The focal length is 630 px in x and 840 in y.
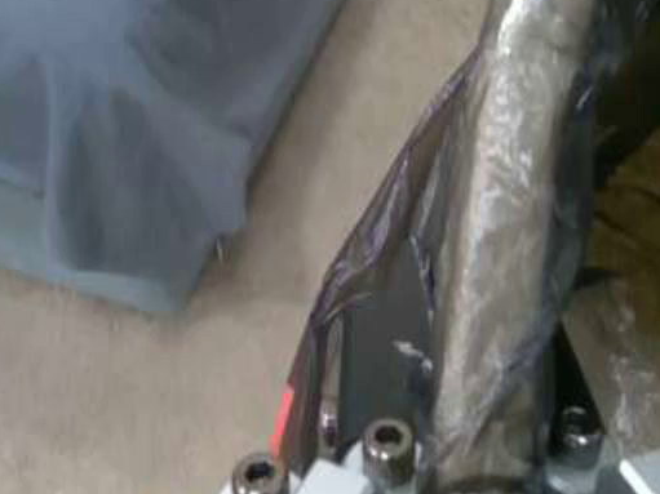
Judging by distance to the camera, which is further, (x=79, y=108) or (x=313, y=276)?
(x=313, y=276)

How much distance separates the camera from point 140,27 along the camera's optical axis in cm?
48.2

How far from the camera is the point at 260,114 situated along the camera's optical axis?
2.166 ft

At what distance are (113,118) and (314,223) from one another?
304mm

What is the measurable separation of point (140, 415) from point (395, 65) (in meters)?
0.491

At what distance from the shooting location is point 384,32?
0.928 meters

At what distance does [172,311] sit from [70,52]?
0.277 meters

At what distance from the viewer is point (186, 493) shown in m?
0.569

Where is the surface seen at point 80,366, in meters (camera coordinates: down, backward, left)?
(0.096, -0.670, 0.261)

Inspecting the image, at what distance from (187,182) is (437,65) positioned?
465 millimetres

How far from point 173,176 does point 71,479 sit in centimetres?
25.7

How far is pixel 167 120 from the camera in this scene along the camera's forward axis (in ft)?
1.613

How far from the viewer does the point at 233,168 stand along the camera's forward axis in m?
0.553

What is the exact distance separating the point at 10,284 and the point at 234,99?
348 mm

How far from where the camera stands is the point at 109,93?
46.7 cm

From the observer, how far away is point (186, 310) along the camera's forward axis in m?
0.692

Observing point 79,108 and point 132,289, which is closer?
point 79,108

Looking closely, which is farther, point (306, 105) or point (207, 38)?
point (306, 105)

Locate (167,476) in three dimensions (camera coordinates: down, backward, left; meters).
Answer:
(0.161, -0.585, 0.151)

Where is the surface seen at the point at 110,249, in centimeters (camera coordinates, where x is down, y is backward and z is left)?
(0.2, -53.1, 18.1)

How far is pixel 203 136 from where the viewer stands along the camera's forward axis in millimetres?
531

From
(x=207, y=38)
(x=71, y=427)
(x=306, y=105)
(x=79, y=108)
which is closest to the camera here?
(x=79, y=108)

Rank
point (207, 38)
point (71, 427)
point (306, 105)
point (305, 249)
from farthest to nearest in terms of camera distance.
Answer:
point (306, 105) → point (305, 249) → point (71, 427) → point (207, 38)
